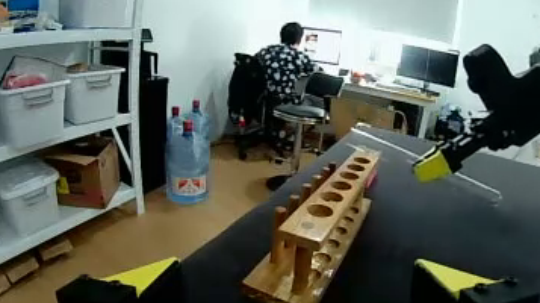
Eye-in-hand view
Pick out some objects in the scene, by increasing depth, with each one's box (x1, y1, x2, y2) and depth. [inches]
1. white storage bin: [65, 65, 123, 124], 46.0 in
2. cardboard box: [44, 136, 119, 209], 48.4 in
3. blue water bottle: [166, 118, 209, 205], 68.1 in
4. cardboard box: [330, 97, 396, 139], 69.4 in
5. black office chair: [266, 73, 343, 191], 77.7 in
6. white desk: [342, 79, 440, 138], 87.8 in
7. computer monitor: [396, 44, 458, 88], 101.6 in
8. computer monitor: [301, 27, 342, 65], 112.9 in

